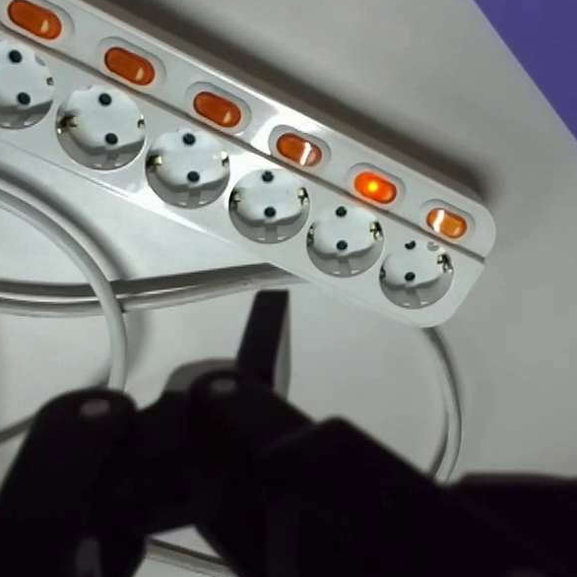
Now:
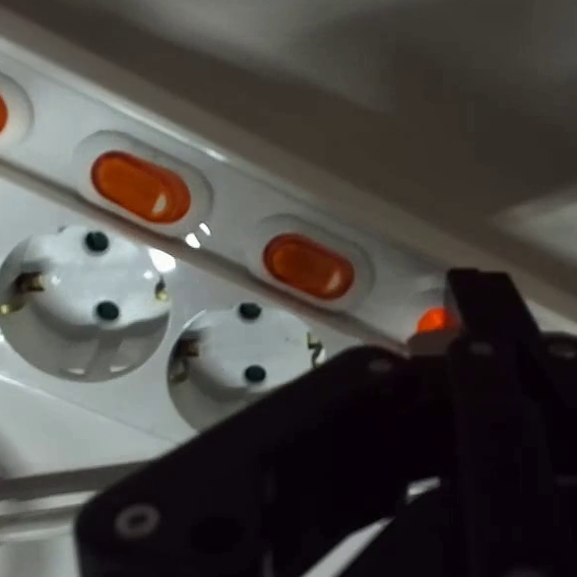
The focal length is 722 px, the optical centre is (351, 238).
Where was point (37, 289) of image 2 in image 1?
[157, 164]
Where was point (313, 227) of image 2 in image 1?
[300, 130]
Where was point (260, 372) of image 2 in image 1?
[272, 211]
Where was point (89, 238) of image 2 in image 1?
[185, 137]
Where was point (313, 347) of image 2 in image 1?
[300, 197]
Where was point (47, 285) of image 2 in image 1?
[163, 162]
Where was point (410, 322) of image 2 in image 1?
[349, 179]
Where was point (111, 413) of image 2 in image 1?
[199, 225]
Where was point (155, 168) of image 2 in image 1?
[224, 100]
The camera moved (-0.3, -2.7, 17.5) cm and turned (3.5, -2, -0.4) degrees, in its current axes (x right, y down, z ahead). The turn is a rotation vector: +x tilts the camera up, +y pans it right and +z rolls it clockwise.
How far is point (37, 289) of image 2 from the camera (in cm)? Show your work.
Match in image 1: (157, 164)
Lens distortion: small
With the camera's turn undone = (157, 164) rotated by (-3.5, 2, 0.4) degrees = (185, 208)
Shift in x = 185 - 37 = 148 px
Pixels from centre = 185 - 351 = -166 px
Depth = (focal length · move right - pixels from centre · move ahead) / shift = (722 · (-0.3) - (-166) · 17.5) / 148 = (-216.6 - (-2905)) / 148 = 2688.4 / 148 = 18.2 cm
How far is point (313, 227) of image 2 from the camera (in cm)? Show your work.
Match in image 1: (300, 130)
Lens distortion: small
With the camera's turn undone = (300, 130) rotated by (-3.5, 2, 0.4) degrees = (326, 175)
Shift in y = 175 - 227 = -52 px
Pixels from centre = 175 - 238 = -63 px
Depth = (focal length · move down - pixels from centre · move ahead) / shift = (722 · (-2.7) - (-63) · 17.5) / (-52) = (-1949.4 - (-1102.5)) / (-52) = -846.9 / (-52) = 16.3 cm
